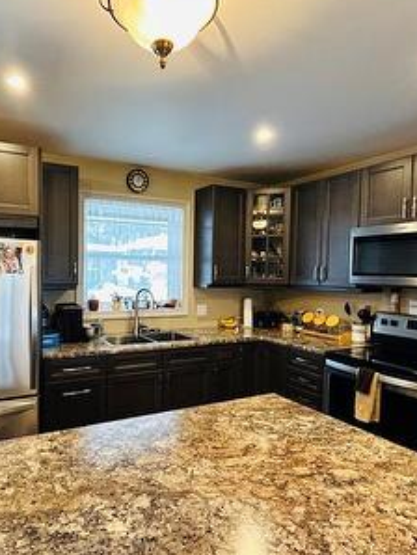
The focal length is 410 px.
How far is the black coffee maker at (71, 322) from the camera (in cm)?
331.1
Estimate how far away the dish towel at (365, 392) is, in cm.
261.3
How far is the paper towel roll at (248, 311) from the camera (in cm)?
417.4
